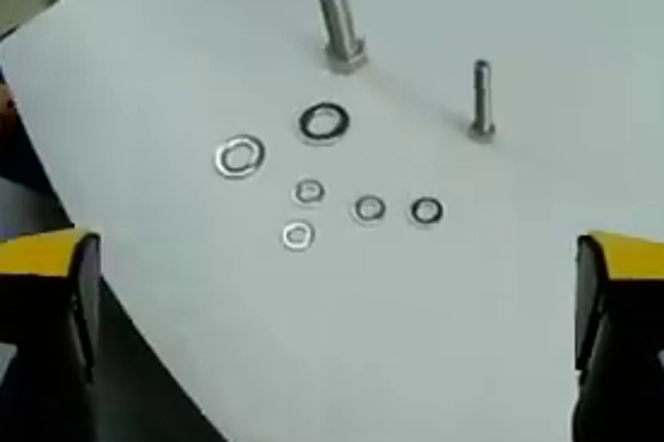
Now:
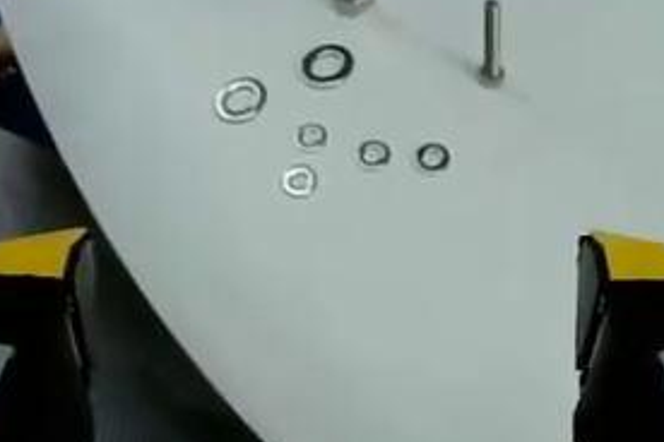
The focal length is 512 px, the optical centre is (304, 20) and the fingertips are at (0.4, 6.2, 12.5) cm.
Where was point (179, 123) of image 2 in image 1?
[179, 178]
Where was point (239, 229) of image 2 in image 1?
[239, 281]
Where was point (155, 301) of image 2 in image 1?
[156, 345]
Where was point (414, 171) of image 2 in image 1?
[409, 225]
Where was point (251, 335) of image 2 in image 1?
[251, 381]
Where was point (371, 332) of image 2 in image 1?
[369, 378]
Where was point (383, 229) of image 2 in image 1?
[379, 280]
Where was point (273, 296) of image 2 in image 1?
[272, 345]
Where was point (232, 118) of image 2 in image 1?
[231, 174]
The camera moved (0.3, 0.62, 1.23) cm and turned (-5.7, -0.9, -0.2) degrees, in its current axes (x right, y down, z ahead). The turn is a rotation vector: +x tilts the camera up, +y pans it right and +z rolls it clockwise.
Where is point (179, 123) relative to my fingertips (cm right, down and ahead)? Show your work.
Match in image 1: (179, 178)
Lens distortion: too large to triangulate
Depth ~ 33.3 cm
Right of the camera ~ -8.4 cm
Down from the camera ~ 7.0 cm
From the fingertips = (right, down, depth) - fingertips = (-8.4, 7.0, 33.3) - (0.4, 6.2, 12.5) = (-8.8, 0.8, 20.8) cm
Between the fingers? no
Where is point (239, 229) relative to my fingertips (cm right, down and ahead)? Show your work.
Match in image 1: (239, 281)
Lens distortion: too large to triangulate
Depth ~ 26.5 cm
Right of the camera ~ -3.6 cm
Down from the camera ~ 11.6 cm
From the fingertips = (right, down, depth) - fingertips = (-3.6, 11.6, 26.5) - (0.4, 6.2, 12.5) = (-4.0, 5.4, 14.0) cm
Between the fingers? no
